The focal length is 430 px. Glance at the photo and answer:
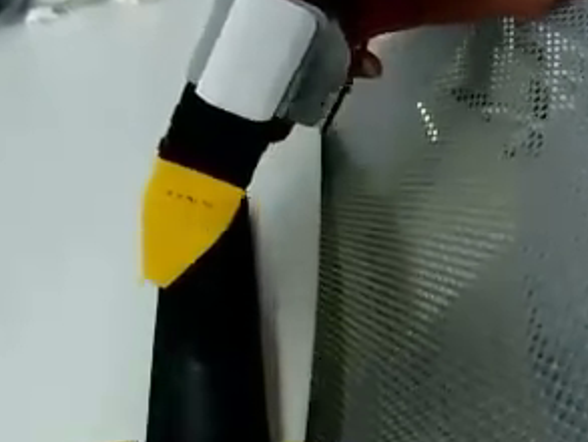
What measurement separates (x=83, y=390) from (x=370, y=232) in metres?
0.146

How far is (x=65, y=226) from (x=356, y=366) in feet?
0.490

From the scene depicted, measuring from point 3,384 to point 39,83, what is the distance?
281 mm

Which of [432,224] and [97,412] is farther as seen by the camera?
[432,224]

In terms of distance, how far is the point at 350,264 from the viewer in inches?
8.06

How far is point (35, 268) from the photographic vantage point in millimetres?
161

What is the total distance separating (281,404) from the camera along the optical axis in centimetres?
13.5

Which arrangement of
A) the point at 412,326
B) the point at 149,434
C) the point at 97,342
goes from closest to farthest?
the point at 149,434 < the point at 97,342 < the point at 412,326

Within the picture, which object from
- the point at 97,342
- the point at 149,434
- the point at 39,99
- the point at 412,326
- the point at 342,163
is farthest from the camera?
the point at 39,99

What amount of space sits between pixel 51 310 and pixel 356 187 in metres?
0.163

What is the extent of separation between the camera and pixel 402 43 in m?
0.223

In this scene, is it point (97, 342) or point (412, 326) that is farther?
point (412, 326)

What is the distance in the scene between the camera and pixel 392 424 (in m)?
0.144

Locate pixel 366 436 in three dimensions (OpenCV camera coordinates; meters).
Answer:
(0.031, 0.081, 0.147)

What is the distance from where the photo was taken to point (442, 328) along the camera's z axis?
152 mm

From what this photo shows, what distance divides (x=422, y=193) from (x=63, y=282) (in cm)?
16.3

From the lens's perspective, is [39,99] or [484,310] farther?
[39,99]

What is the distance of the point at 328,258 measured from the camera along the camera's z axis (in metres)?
0.217

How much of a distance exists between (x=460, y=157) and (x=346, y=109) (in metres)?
0.109

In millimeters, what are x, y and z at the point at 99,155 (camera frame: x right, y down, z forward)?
(-113, -39, 229)

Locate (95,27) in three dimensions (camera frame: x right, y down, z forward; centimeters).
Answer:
(-22.4, -23.3, 42.3)

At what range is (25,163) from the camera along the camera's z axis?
0.217m

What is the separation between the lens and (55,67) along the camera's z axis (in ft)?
1.081
